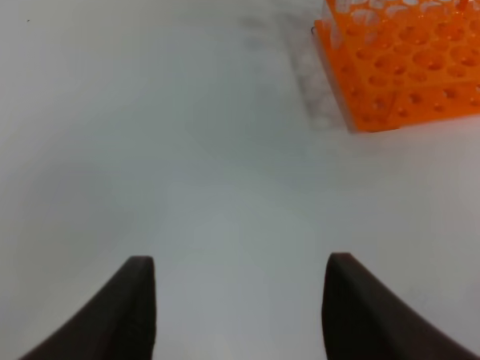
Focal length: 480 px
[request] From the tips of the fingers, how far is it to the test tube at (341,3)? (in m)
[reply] Something like 0.382 m.
